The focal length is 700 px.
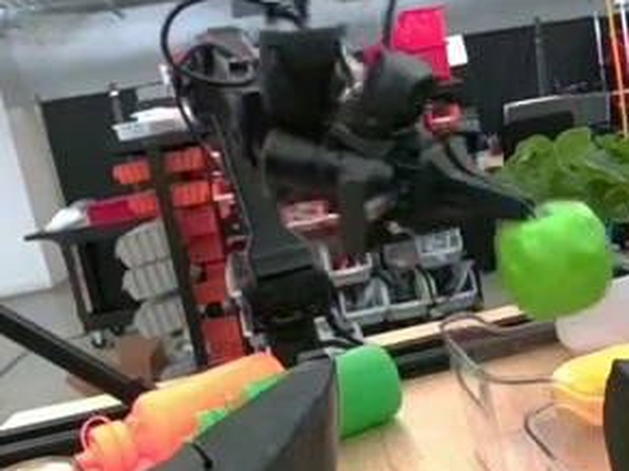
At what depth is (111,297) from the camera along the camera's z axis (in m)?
3.521

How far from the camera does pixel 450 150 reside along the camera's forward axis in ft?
1.542

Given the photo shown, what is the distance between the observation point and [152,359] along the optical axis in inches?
115.96

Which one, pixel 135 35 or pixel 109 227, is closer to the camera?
pixel 109 227

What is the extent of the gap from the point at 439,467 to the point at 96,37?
494.1 centimetres

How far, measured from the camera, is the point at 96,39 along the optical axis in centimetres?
498.1

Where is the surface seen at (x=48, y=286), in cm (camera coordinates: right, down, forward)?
(-181.1, 35.7, 508.0)

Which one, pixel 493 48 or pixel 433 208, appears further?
pixel 493 48

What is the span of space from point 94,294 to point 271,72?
10.594 feet

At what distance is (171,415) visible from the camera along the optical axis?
0.627 m

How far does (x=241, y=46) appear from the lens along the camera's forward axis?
0.609 m

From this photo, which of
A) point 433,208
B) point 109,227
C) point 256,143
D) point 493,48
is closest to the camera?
point 433,208

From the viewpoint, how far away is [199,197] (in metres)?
2.697

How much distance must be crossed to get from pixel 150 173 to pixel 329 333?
2.072 metres

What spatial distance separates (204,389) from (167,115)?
2198 mm

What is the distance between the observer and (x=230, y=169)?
0.721m

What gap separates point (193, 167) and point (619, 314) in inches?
85.07

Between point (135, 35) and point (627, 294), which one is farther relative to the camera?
point (135, 35)

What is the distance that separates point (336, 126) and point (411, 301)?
193.8 cm

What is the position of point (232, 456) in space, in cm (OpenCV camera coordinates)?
(-0.8, 2.3, 7.2)

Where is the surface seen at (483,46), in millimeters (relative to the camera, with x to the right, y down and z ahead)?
(994, -1108, 4059)

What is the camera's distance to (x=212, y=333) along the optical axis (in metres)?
2.833

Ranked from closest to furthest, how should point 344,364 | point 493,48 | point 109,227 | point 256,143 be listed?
point 256,143 < point 344,364 < point 109,227 < point 493,48
